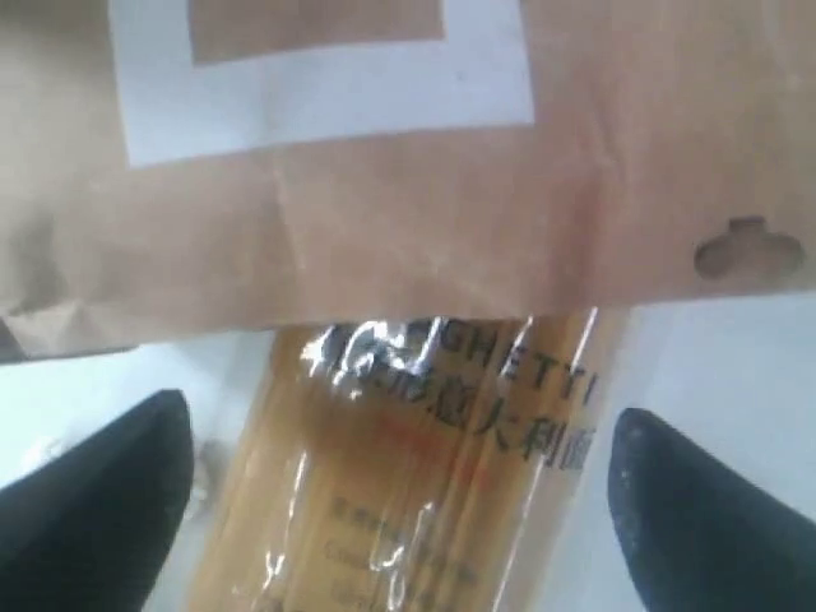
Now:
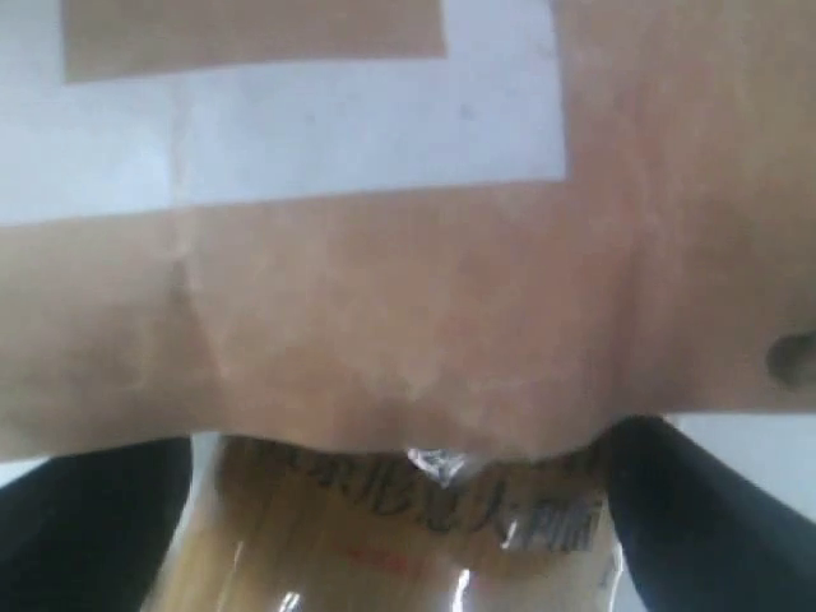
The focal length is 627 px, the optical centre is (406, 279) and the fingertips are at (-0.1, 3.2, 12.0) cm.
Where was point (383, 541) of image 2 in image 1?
[402, 418]
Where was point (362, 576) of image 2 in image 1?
[383, 445]
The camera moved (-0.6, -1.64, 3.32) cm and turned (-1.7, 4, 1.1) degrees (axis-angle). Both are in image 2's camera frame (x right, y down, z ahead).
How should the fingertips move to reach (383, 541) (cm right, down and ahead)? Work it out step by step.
Same point in image 1: (402, 418)
Lens distortion: small
Without the rotation = (402, 418) rotated by (1.7, -4, -1.1) degrees = (361, 399)
Disparity in y = 399 - 541 = -142 px
Pixels from centre = 399 - 279 = 120 px
Depth = (focal length · move down - pixels from centre · move ahead) / disparity = (627 · (-1.64) - 120 · 3.32) / (-142) = (-1028.28 - 398.4) / (-142) = -1426.68 / (-142) = 10.0 cm
Right of the camera = (x - centre x) · depth / focal length = (383 - 406) · 10.0 / 627 = -0.4 cm
Down from the camera = (y - centre y) · depth / focal length = (541 - 279) · 10.0 / 627 = 4.2 cm
From the fingertips = (right, down, depth) - fingertips = (-0.4, 4.2, 10.0) - (-0.1, 3.2, 12.0) = (-0.3, 1.0, -2.0) cm
Is that point where the fingertips would close? yes
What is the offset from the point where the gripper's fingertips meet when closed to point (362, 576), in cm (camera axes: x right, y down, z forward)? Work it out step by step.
Same point in image 1: (383, 445)
Lens distortion: small
Without the rotation = (383, 445) rotated by (1.7, -4, -1.1) degrees = (342, 427)
Disparity in y = 427 - 576 = -149 px
Pixels from centre = 427 - 279 = 148 px
Depth = (focal length · move down - pixels from centre · move ahead) / disparity = (627 · (-1.64) - 148 · 3.32) / (-149) = (-1028.28 - 491.36) / (-149) = -1519.64 / (-149) = 10.2 cm
Right of the camera = (x - centre x) · depth / focal length = (362 - 406) · 10.2 / 627 = -0.7 cm
Down from the camera = (y - centre y) · depth / focal length = (576 - 279) · 10.2 / 627 = 4.8 cm
From the fingertips = (right, down, depth) - fingertips = (-0.7, 4.8, 10.2) - (-0.1, 3.2, 12.0) = (-0.6, 1.6, -1.8) cm
Is that point where the fingertips would close? yes
